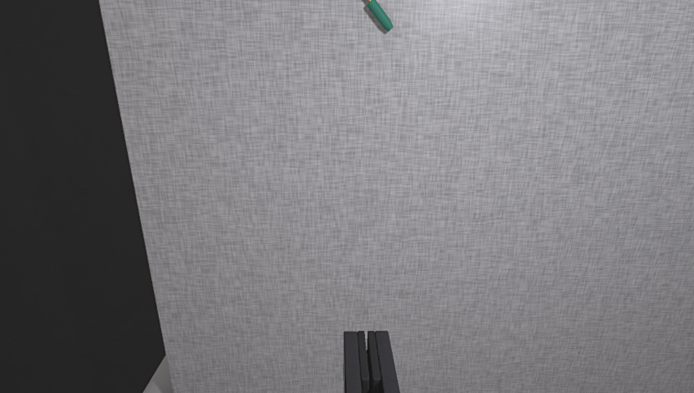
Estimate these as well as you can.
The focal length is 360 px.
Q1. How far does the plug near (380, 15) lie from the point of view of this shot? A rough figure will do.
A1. 348 mm

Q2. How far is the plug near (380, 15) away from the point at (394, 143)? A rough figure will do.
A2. 129 mm

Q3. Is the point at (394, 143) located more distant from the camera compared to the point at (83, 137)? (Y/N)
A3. N

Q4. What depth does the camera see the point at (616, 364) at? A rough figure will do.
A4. 506 mm

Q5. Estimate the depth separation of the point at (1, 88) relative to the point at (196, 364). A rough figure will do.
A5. 697 mm

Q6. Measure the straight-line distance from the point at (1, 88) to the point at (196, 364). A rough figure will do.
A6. 1297 mm

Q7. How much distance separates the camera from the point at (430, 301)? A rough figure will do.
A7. 463 mm

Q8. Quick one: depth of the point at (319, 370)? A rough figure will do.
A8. 491 mm

